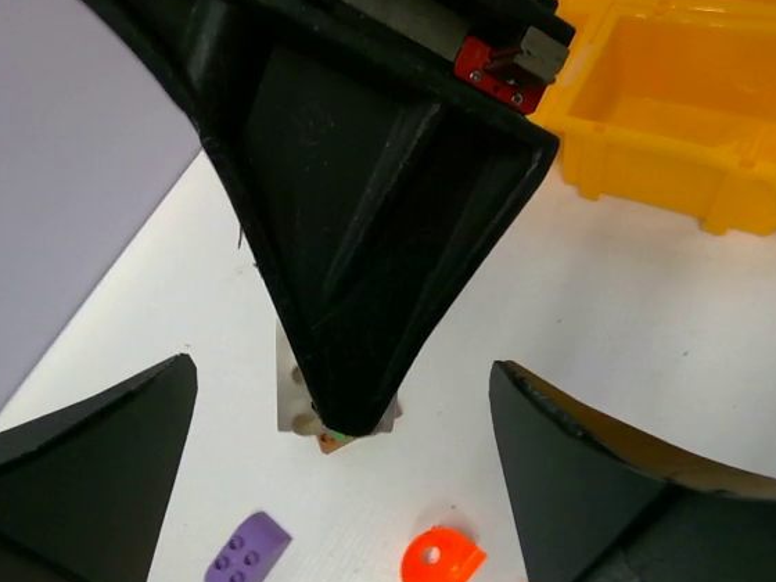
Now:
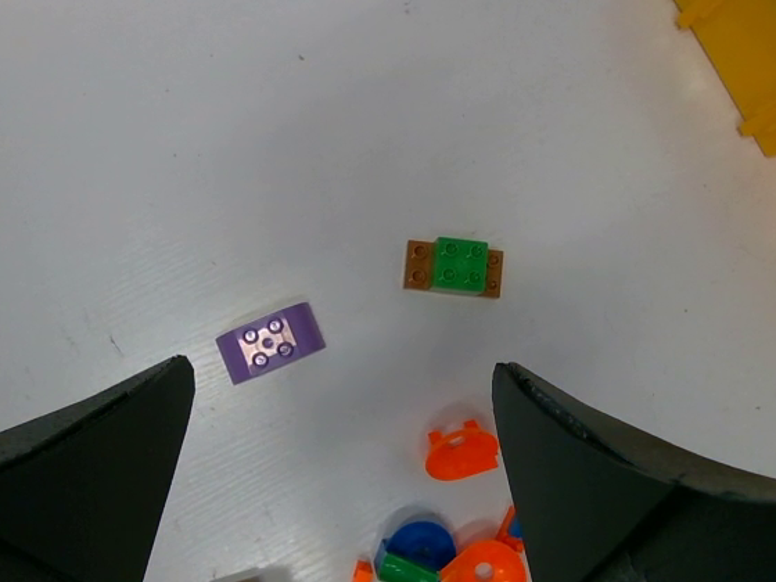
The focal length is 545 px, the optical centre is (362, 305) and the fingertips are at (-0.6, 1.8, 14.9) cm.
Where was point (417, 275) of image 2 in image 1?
[326, 438]
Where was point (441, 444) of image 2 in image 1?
[421, 565]
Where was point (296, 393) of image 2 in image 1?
out of view
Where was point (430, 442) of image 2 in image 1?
[411, 569]
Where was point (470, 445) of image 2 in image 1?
[448, 552]
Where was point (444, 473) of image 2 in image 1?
out of view
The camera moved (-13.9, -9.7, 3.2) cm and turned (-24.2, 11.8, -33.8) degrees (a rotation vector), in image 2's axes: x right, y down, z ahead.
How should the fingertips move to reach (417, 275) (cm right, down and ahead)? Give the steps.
Same point in image 1: (326, 438)
Lens distortion: small
Without the rotation = (326, 438) rotated by (24.2, -11.8, 33.8) degrees = (212, 139)
Shift in x = 212 - 417 = -205 px
Pixels from centre = 212 - 362 = -150 px
Depth = (focal length × move right - pixels from centre × move ahead) / shift = (545 × (-13.9) - (-150) × 3.2) / (-205) = (-7575.5 - (-480)) / (-205) = -7095.5 / (-205) = 34.6 cm
Right of the camera = (x - centre x) × depth / focal length = (417 - 362) × 34.6 / 545 = 3.5 cm
Down from the camera = (y - centre y) × depth / focal length = (275 - 305) × 34.6 / 545 = -1.9 cm
Offset = (right, down, depth) - fingertips = (3.5, -1.9, 34.6) - (-0.6, 1.8, 14.9) = (4.1, -3.7, 19.7) cm
Between the fingers? no
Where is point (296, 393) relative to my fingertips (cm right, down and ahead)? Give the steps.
Same point in image 1: out of view, so can't triangulate
Estimated depth ≈ 34.8 cm
Right of the camera = (x - centre x) × depth / focal length = (296 - 362) × 34.8 / 545 = -4.2 cm
Down from the camera = (y - centre y) × depth / focal length = (393 - 305) × 34.8 / 545 = 5.6 cm
Offset = (right, down, depth) - fingertips = (-4.2, 5.6, 34.8) - (-0.6, 1.8, 14.9) = (-3.6, 3.8, 19.9) cm
Between the fingers? no
